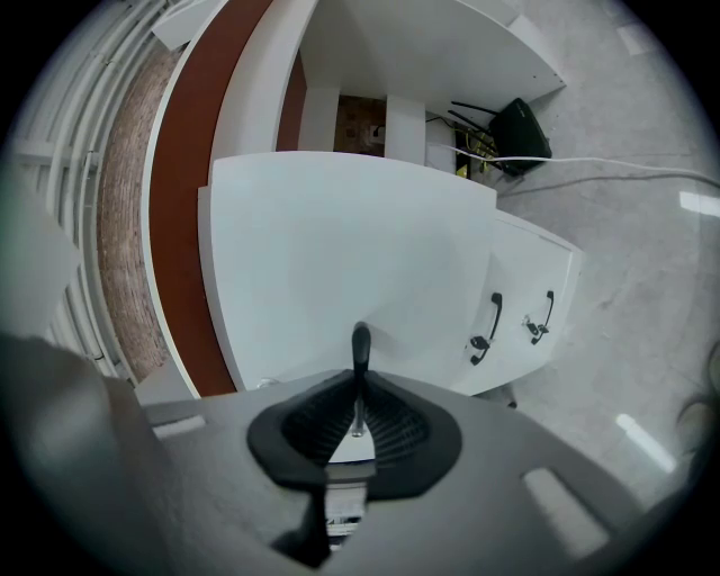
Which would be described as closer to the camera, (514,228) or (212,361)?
(212,361)

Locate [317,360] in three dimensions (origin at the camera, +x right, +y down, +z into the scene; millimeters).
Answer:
(-30, 51, 115)

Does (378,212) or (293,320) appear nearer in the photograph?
(378,212)

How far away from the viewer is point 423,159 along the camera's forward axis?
1.661 feet

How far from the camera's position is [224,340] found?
17.1 cm

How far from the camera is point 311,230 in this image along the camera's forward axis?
10.1cm

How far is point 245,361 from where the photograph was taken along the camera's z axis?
0.11 metres

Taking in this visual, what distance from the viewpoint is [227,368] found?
181 mm

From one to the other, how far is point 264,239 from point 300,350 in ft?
0.26

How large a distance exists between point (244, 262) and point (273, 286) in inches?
0.93

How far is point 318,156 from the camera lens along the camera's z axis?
0.09 meters

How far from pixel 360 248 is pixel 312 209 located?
0.127 feet

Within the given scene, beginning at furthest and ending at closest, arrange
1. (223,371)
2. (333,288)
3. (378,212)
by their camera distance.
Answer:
(223,371) → (333,288) → (378,212)

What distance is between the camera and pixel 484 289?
0.19m

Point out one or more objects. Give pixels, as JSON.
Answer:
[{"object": "low white cabinet", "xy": [533, 264]}, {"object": "black box", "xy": [519, 126]}, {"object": "black bar handle", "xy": [361, 344]}, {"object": "white cable", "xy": [594, 159]}]

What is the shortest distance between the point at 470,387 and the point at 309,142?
0.82 meters

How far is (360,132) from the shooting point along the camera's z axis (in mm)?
581

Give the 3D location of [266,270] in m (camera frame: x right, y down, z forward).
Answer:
(-0.061, -0.012, 0.103)
